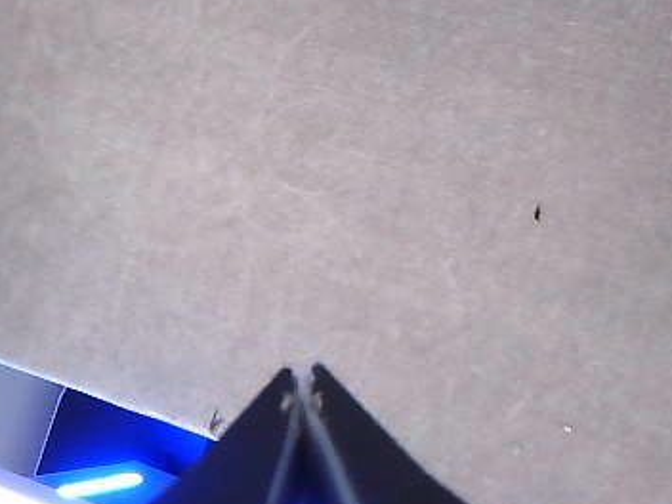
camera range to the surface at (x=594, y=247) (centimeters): 35
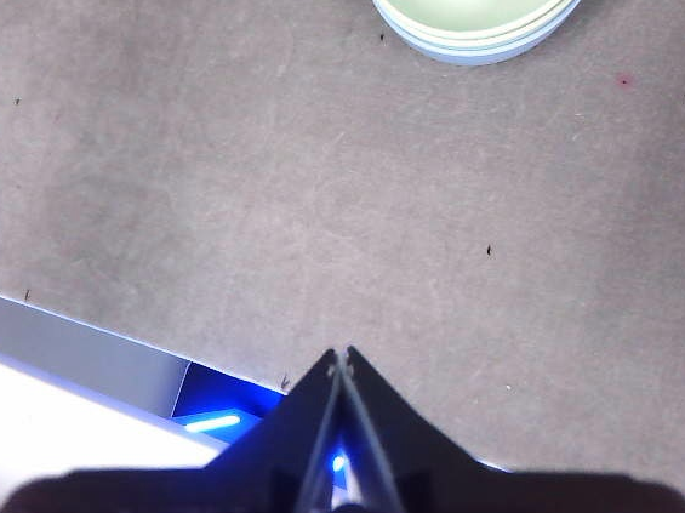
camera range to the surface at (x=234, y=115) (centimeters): 40
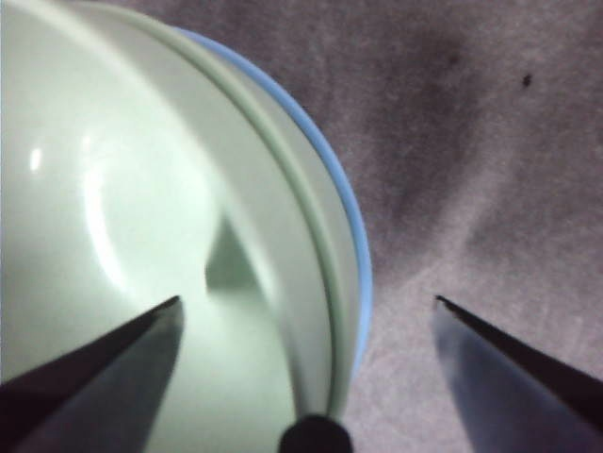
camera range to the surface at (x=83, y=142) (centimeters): 14
